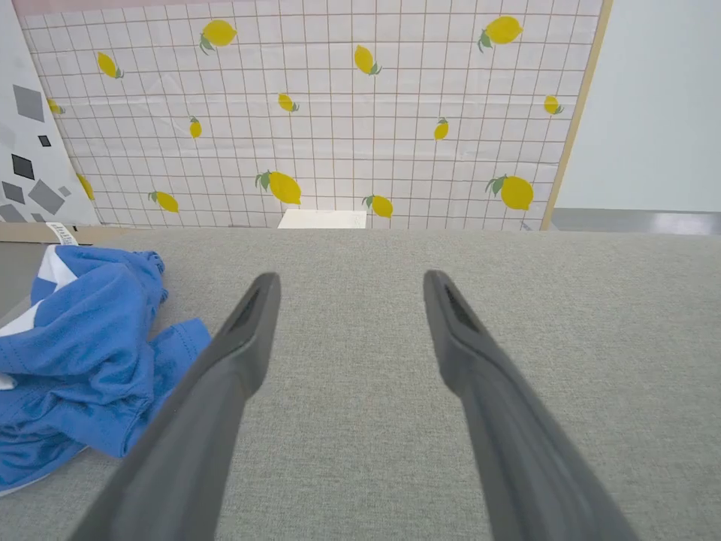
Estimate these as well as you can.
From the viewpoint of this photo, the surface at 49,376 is 19.9 centimetres away.
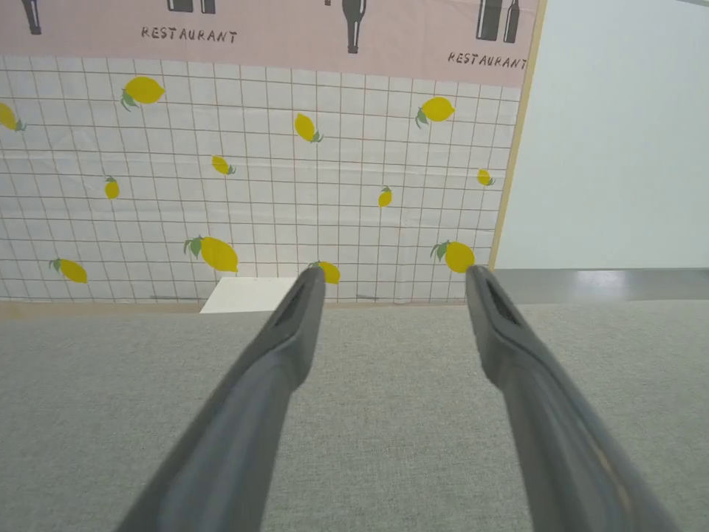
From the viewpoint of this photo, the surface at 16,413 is 26.3 centimetres away.
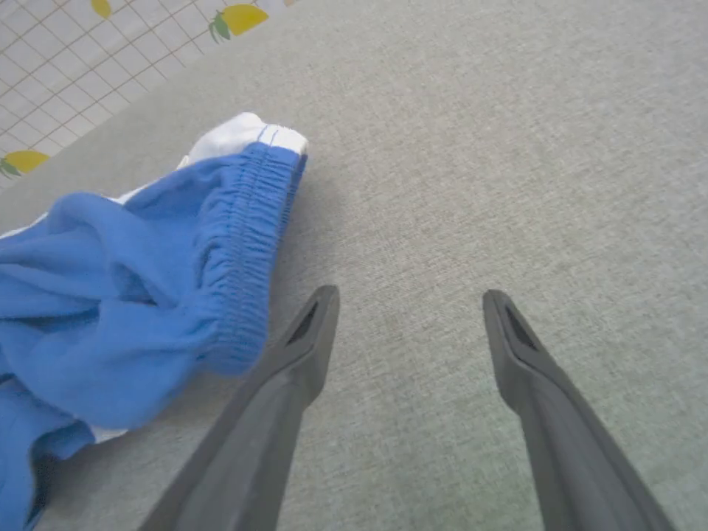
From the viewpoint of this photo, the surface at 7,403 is 14.1 centimetres away.
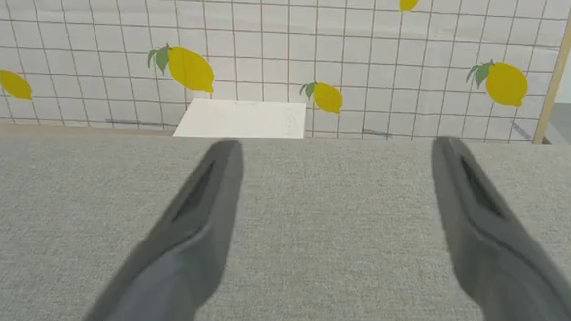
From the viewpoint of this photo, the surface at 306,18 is 82.5 centimetres away.
